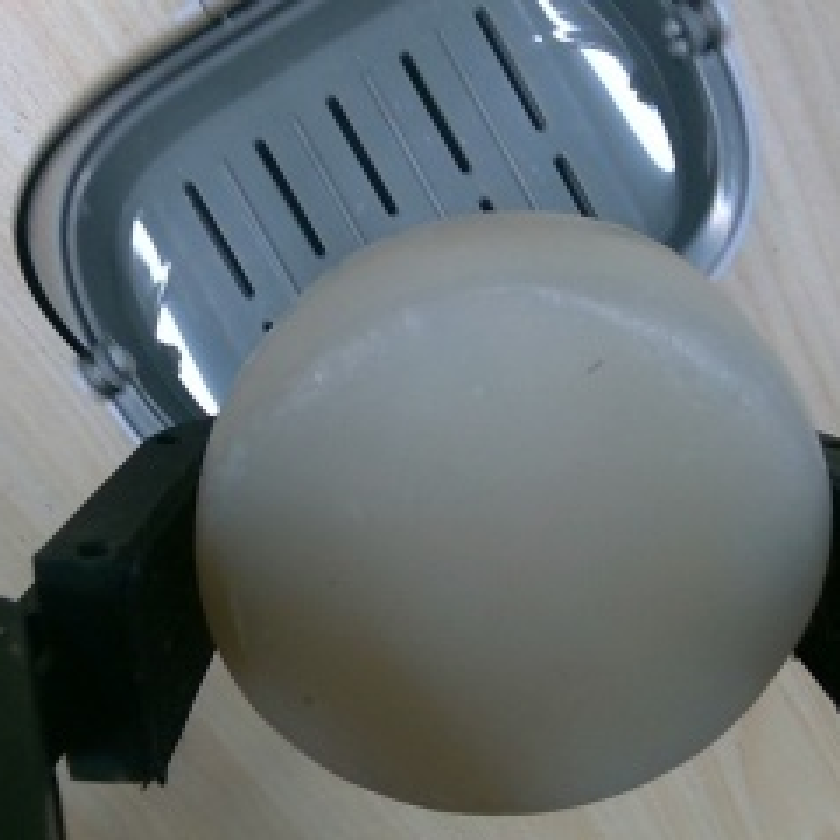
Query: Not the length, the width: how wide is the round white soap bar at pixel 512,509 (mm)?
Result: 63 millimetres
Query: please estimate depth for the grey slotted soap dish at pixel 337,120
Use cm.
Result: 17.1 centimetres
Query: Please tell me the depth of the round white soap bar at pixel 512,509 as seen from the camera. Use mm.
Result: 70 millimetres
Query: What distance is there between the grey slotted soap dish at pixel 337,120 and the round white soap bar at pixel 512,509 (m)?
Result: 0.129 metres
